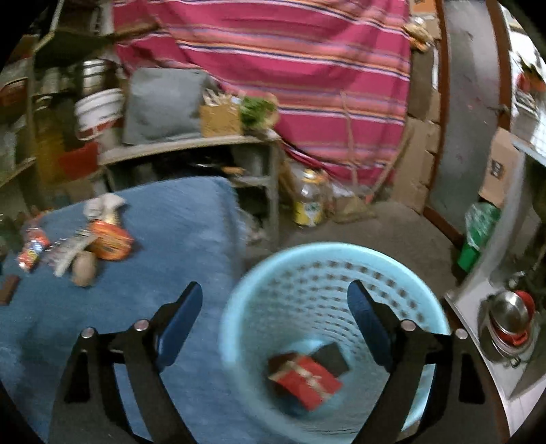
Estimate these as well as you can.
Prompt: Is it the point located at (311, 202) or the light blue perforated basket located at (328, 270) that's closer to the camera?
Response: The light blue perforated basket, by the look of it.

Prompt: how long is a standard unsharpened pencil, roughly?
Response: About 19 cm

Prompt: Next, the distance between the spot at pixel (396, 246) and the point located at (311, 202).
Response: Approximately 0.561 m.

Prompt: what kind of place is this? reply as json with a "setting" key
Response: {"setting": "cluttered indoor storage or kitchen area"}

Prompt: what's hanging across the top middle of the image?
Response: It's a pinkish-red striped cloth hung up like a curtain.

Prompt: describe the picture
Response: A two-fingered black gripper reaches toward a round light blue basket with a few small packets in it, next to a blue-covered table with assorted items, in a cluttered room with a striped cloth hanging behind.

